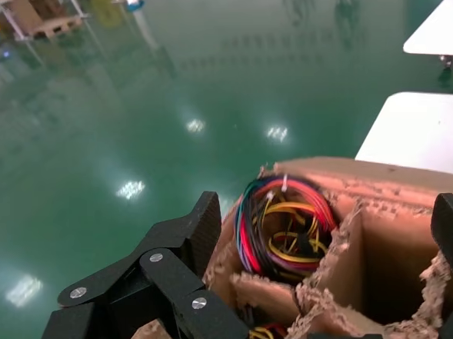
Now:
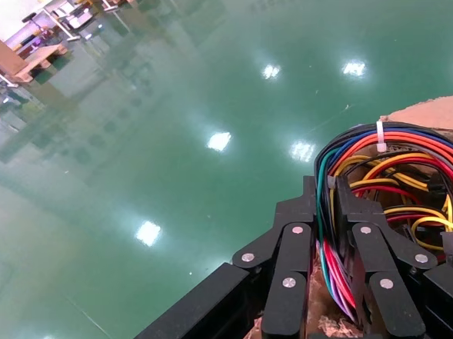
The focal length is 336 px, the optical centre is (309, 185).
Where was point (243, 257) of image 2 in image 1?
on the gripper
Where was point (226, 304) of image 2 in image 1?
on the gripper
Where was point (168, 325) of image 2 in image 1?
on the gripper
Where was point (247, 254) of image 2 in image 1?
on the gripper
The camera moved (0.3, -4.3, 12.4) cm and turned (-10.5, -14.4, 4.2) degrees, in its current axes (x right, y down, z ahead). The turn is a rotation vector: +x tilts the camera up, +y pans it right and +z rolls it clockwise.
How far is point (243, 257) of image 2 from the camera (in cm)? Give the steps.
Same point in image 1: it moves with the camera, so can't triangulate
Depth: about 10.8 cm
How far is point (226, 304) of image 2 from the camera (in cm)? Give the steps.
Same point in image 1: it moves with the camera, so can't triangulate
Depth: about 9.3 cm
